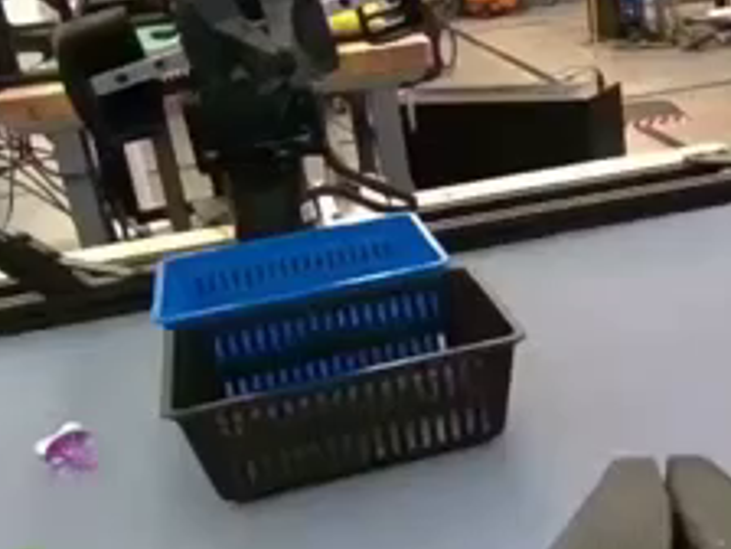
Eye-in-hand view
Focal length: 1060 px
In this picture, how far from the camera is the spot at pixel (494, 354)? Tell me briefly.
The spot at pixel (494, 354) sits 45.7 cm from the camera.
Which of the spot at pixel (595, 547) or the spot at pixel (272, 482) is the shorter distance from the camera? Use a full sentence.
The nearer to the camera, of the spot at pixel (595, 547) and the spot at pixel (272, 482), is the spot at pixel (595, 547).
Which has the larger depth value, the spot at pixel (729, 37) or the spot at pixel (63, 299)? Use a full sentence.
In terms of distance to the camera, between the spot at pixel (729, 37) and the spot at pixel (63, 299) the larger belongs to the spot at pixel (729, 37).
What distance separates the spot at pixel (177, 416) from the camera? Tell me briefly.
The depth of the spot at pixel (177, 416) is 44.6 cm.
How far is the spot at pixel (729, 37) from the spot at pixel (246, 455)? Use a full sentence.
In the real scene, the spot at pixel (729, 37) and the spot at pixel (246, 455) are separated by 435.6 cm, point to point.
Where along the depth axis is the spot at pixel (246, 455), counting from the camera? Use a full sentence.
The spot at pixel (246, 455) is at a depth of 46.0 cm.
